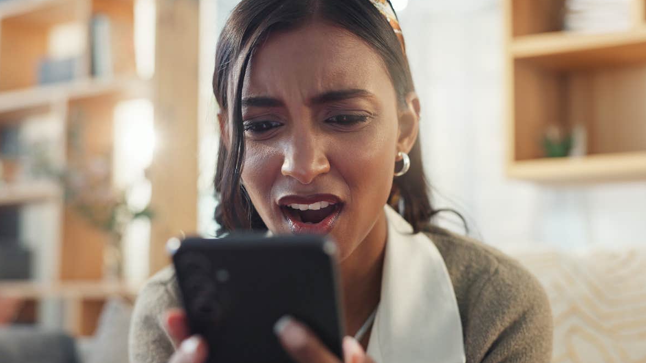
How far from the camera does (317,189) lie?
921 millimetres

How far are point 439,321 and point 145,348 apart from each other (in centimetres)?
42

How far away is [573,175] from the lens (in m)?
2.73

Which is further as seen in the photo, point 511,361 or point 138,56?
point 138,56

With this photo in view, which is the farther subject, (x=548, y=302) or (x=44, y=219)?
(x=44, y=219)

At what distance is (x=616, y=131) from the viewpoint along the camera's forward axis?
2.90m

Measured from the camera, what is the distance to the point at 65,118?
364 cm

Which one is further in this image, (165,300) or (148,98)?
(148,98)

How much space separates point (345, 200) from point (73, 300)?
296cm

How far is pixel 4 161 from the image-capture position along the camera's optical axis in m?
4.09

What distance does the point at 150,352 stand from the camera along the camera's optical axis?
110cm

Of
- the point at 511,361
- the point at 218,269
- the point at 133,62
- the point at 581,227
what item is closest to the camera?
the point at 218,269

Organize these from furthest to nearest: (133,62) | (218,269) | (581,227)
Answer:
(133,62) → (581,227) → (218,269)

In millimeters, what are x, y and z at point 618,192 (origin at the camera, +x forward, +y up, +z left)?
(2909, -42, -1116)

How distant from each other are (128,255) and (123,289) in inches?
17.8

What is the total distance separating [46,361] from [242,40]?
1.88 metres

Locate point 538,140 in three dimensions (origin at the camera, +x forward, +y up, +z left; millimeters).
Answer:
(2909, 154, -814)

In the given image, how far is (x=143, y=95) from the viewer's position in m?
3.50

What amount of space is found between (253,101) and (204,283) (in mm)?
347

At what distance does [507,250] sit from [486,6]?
6.62 ft

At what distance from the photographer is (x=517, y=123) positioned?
2.81 metres

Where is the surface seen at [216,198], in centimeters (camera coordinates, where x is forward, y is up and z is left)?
(122, -3, 17)

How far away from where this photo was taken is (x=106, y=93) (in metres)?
3.52
